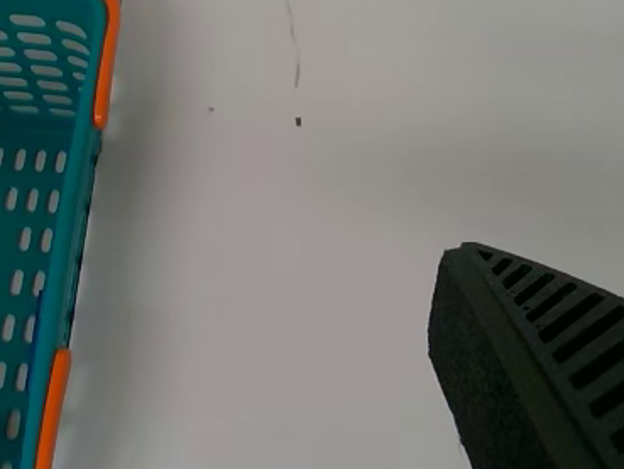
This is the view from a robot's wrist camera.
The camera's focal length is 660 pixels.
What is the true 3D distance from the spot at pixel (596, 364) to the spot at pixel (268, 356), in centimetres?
About 30.9 cm.

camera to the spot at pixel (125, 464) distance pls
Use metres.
Maybe 0.357 m.

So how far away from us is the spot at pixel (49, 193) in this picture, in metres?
That's 0.547 m.

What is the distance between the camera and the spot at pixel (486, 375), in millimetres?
Estimated at 96 mm.

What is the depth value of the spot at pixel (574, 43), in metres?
It's 0.482 m away.

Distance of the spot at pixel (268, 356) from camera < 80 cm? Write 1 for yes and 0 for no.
1

